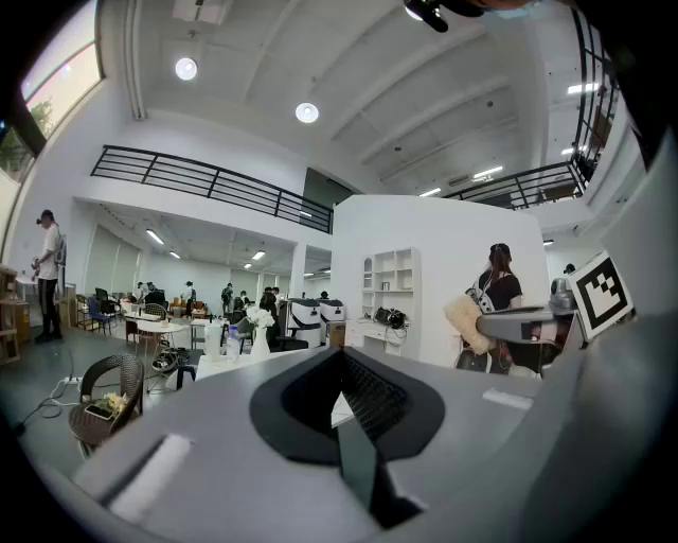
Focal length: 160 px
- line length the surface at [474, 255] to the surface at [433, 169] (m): 5.91
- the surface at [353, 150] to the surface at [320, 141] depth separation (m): 0.74
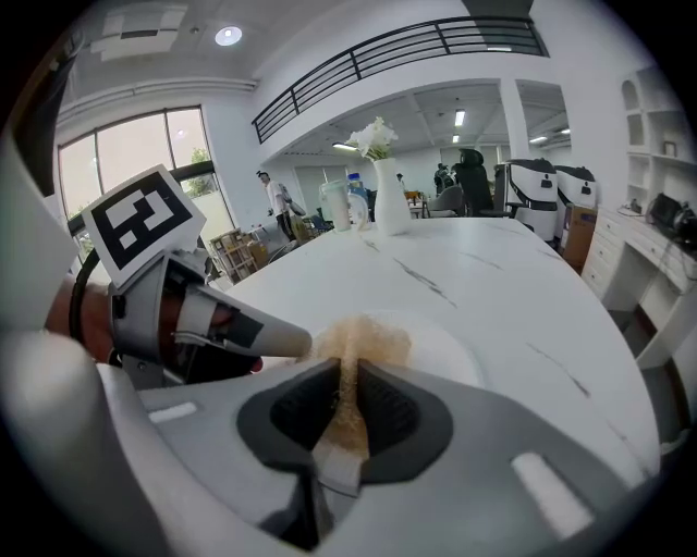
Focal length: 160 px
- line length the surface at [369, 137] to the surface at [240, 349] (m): 0.45
